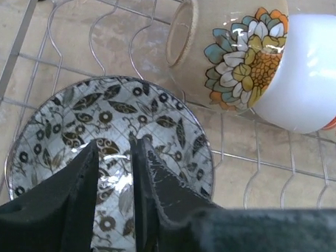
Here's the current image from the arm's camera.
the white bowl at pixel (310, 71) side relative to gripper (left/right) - right
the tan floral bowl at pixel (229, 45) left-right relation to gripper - right
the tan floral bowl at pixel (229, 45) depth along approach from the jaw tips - 92 mm
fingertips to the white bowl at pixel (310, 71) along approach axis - 93 mm
